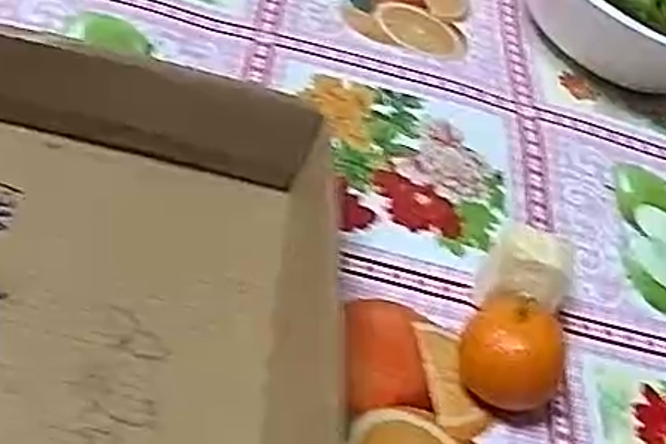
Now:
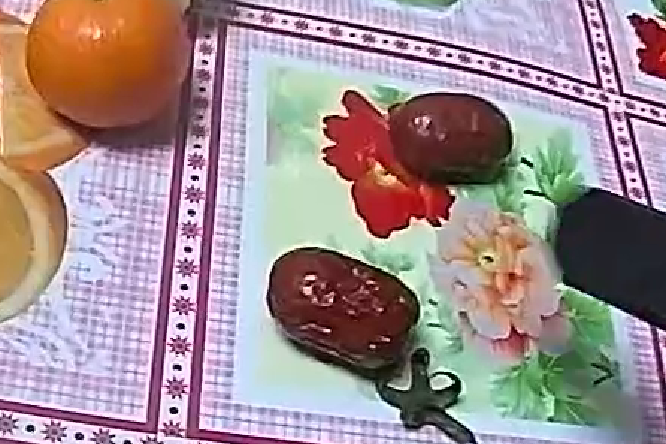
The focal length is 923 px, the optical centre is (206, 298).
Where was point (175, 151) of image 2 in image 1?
[547, 427]
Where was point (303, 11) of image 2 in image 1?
[607, 321]
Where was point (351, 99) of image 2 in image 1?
[647, 390]
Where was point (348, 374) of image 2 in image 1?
out of view
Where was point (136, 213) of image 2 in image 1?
out of view
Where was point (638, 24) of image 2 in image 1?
out of view
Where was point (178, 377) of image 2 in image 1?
out of view
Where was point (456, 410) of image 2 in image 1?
out of view
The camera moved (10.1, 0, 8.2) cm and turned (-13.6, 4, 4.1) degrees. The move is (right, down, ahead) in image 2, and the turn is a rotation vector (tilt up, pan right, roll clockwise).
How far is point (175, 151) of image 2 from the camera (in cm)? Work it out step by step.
Same point in image 1: (547, 427)
Lens distortion: too large to triangulate
Depth ≈ 21.3 cm
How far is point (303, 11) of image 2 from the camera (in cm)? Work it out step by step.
Same point in image 1: (607, 321)
Lens distortion: too large to triangulate
Depth ≈ 24.5 cm
